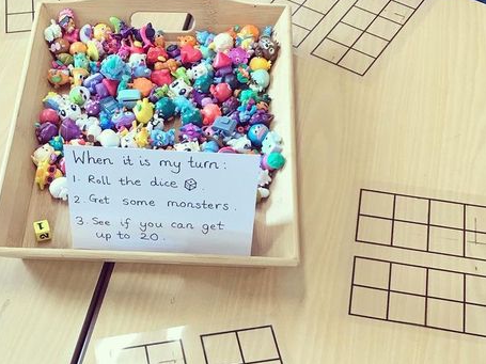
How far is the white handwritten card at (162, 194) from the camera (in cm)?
108.2
